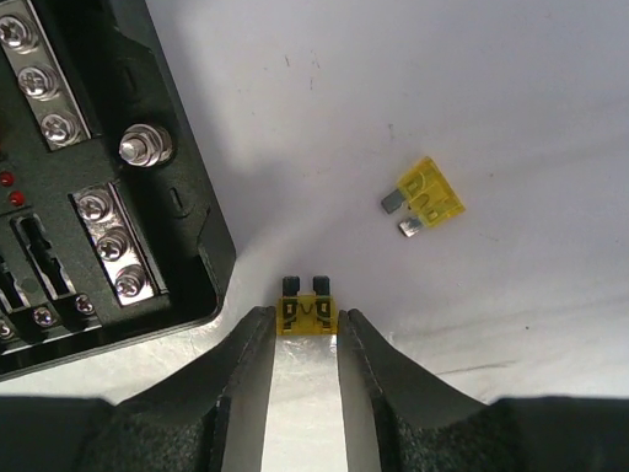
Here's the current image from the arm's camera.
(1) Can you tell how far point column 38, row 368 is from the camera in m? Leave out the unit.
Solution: 0.119
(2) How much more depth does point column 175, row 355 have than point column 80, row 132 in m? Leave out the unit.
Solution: 0.045
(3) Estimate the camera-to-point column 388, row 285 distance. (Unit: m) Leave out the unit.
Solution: 0.150
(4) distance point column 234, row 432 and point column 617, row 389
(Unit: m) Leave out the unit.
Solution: 0.151
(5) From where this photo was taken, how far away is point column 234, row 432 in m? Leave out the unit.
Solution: 0.072
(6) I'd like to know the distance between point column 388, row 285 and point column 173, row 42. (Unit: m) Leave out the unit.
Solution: 0.092
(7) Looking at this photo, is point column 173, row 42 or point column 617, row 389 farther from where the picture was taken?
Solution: point column 617, row 389
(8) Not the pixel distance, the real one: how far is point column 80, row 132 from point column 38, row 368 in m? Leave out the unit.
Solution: 0.060
